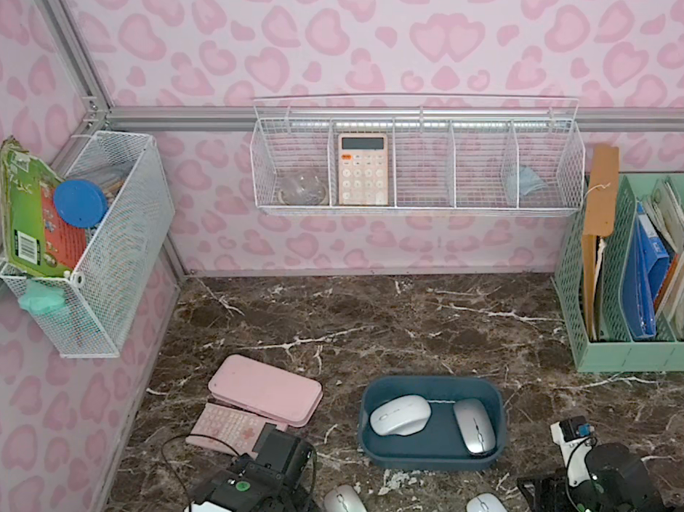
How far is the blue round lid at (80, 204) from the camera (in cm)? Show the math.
True size ≈ 7.4 cm
Edges: (54, 204), (107, 204)
Apparent size = 107 - 54 = 53 px
Focal length ≈ 540 px
Distance = focal length · true size / apparent size = 540 · 7.4 / 53 = 75.4 cm
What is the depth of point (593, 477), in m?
0.674
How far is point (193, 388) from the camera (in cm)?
104.4
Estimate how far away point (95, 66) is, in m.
0.901
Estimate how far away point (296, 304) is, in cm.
117.4
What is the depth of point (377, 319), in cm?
114.9
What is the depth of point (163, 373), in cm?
107.0
